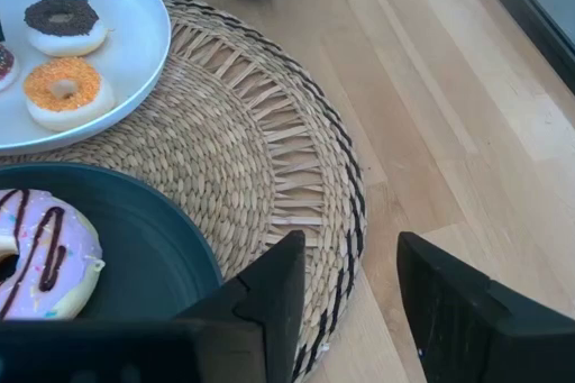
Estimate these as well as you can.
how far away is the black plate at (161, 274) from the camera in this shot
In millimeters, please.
208 mm
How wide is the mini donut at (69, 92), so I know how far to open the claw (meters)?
0.048 m
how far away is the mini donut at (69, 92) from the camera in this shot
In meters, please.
0.231 m
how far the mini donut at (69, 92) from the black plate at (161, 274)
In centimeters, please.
13.3 cm
